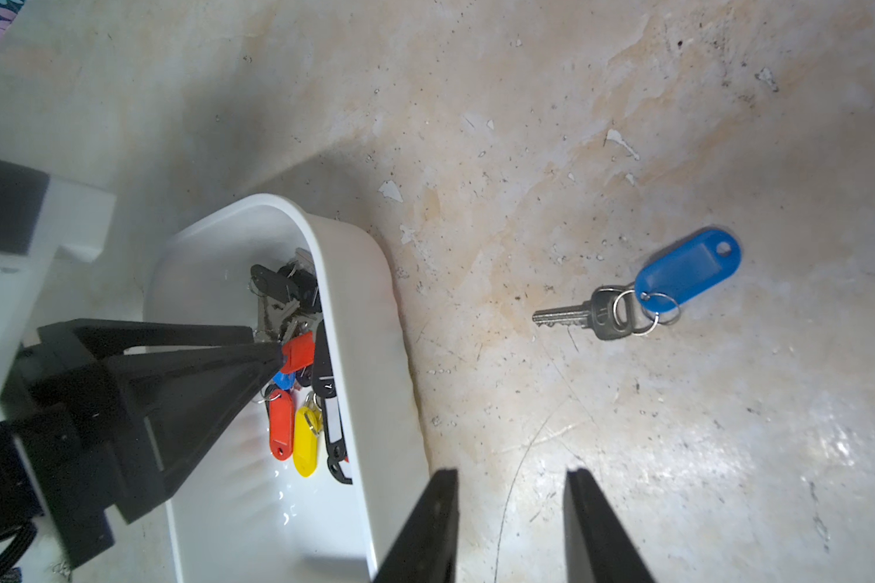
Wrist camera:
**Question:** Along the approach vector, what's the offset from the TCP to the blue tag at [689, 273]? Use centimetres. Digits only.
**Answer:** 9.6

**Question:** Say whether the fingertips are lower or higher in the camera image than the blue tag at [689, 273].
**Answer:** lower

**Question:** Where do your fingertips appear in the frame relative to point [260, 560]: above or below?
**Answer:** above

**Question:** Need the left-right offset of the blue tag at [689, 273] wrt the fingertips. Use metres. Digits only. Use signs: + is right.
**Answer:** +0.087

